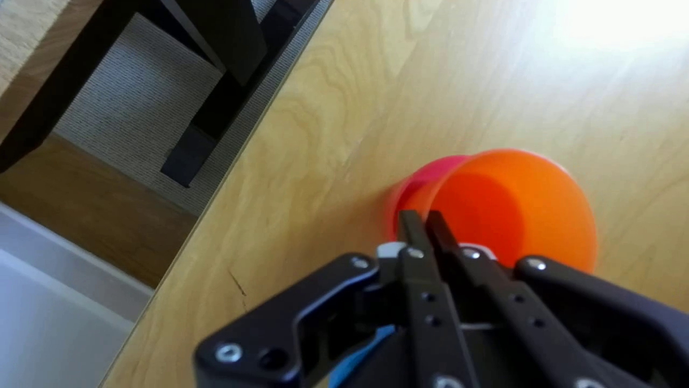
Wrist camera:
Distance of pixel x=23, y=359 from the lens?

Pixel x=23, y=359 has a depth from the camera of 0.653 meters.

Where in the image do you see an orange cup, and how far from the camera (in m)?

x=543, y=210, 0.190 meters

